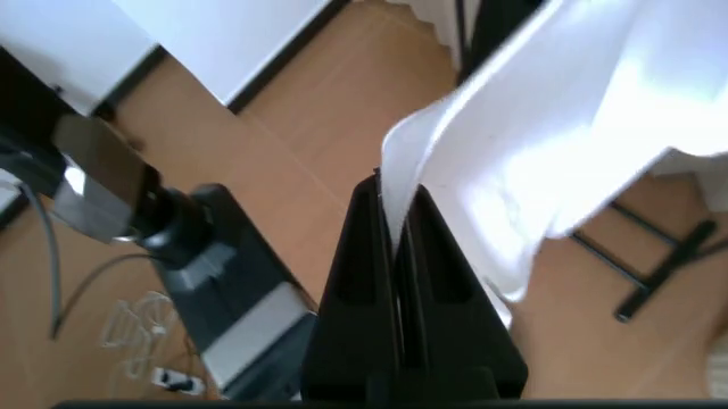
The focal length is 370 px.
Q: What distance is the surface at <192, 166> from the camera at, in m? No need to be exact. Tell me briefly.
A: The distance from the camera to the surface at <192, 166> is 1.8 m.
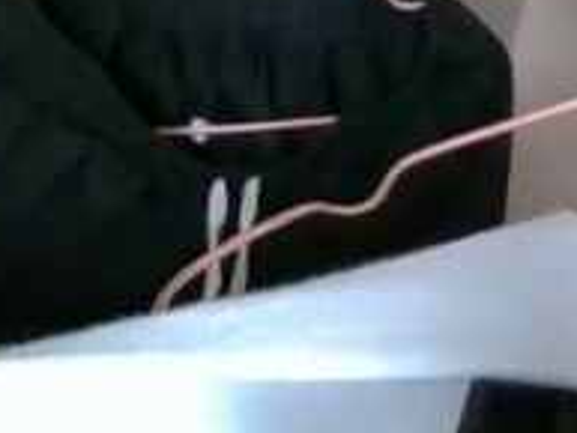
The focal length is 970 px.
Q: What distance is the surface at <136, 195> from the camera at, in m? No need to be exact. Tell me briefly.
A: The distance from the camera to the surface at <136, 195> is 0.6 m.
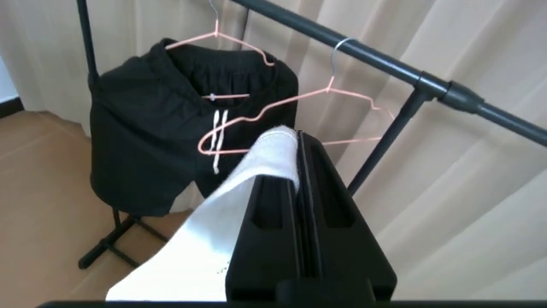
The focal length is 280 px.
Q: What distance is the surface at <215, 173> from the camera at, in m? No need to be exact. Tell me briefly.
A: The distance from the camera to the surface at <215, 173> is 0.7 m.
